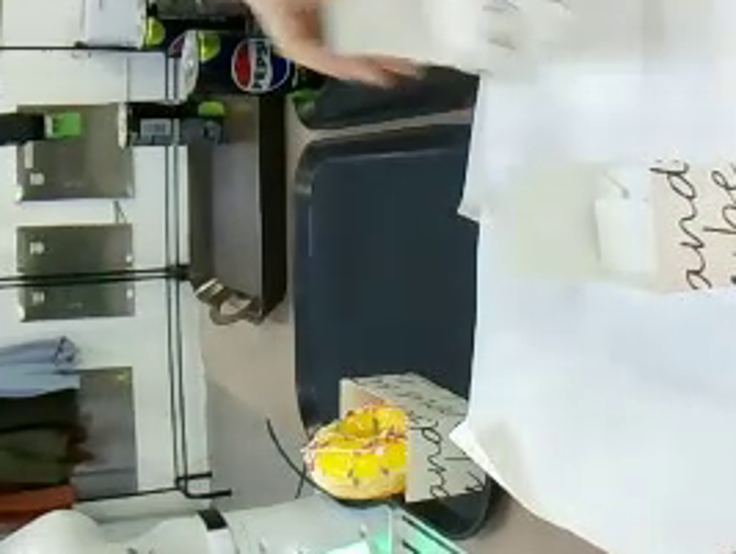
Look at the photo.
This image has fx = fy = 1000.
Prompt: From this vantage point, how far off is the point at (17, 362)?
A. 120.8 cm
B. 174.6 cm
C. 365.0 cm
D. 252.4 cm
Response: C

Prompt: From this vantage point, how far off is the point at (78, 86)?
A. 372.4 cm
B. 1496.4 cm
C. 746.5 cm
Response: A

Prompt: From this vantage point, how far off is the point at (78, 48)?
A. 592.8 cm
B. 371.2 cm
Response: B

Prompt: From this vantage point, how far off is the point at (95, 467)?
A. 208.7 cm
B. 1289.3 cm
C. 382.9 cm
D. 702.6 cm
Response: C

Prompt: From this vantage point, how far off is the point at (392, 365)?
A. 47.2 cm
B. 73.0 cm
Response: B

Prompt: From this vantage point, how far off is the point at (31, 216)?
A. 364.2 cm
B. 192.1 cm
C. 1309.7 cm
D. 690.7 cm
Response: A

